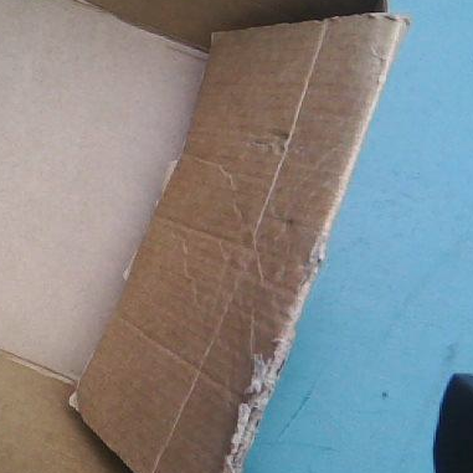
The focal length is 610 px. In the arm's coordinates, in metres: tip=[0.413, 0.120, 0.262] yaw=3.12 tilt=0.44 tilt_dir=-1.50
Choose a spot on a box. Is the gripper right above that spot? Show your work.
Box: at (4, 137)
Going straight down, the gripper lands at: (212, 371)
Gap right in the picture ≈ -0.106 m
Gap up in the picture ≈ 0.100 m
Picture right, in the arm's axes = (cos(yaw), sin(yaw)) = (cos(3.12), sin(3.12)) = (-1.000, 0.022)
Picture up, in the arm's axes = (-sin(yaw), cos(yaw)) = (-0.022, -1.000)
Move = gap right × picture right + gap up × picture up = -0.106 × (-1.000, 0.022) + 0.100 × (-0.022, -1.000) = (0.104, -0.102) m
New position = tip + move = (0.413, 0.120) + (0.104, -0.102) = (0.517, 0.018) m
Distance to move = √(0.104² + (-0.102)²) = 0.146 m
Lined up (within 0.02 m)? 0.146 ≥ 0.02, so no
